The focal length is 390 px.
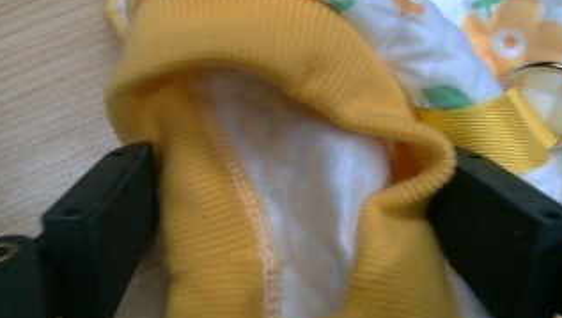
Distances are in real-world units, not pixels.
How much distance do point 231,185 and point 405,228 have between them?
3.8cm

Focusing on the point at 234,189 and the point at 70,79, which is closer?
the point at 234,189

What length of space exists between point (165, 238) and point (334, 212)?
0.038 m

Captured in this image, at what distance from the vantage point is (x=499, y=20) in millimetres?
113

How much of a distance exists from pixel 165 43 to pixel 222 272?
0.159 feet

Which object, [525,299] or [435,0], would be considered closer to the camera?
[525,299]

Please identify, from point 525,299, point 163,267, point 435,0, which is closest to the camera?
point 525,299

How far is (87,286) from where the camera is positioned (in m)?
0.060

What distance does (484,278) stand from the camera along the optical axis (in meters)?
0.074

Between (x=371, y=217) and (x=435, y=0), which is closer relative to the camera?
(x=371, y=217)

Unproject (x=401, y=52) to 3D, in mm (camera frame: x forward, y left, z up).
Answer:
(80, -25, 22)

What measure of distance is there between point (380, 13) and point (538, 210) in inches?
1.72

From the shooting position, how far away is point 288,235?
8.6cm

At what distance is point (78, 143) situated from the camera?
10.5 centimetres

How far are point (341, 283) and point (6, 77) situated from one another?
0.361ft

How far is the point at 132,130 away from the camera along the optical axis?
3.40 inches

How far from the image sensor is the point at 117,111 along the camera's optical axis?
0.265 feet

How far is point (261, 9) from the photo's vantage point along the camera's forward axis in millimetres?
70

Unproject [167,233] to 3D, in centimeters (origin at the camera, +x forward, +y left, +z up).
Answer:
(8.5, 2.5, -1.7)

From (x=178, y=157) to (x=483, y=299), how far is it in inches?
2.62

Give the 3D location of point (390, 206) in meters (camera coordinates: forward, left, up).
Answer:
(0.082, -0.023, -0.010)

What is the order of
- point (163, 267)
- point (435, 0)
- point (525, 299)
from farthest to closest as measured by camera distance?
1. point (435, 0)
2. point (163, 267)
3. point (525, 299)

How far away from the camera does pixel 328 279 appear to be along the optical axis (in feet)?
0.269
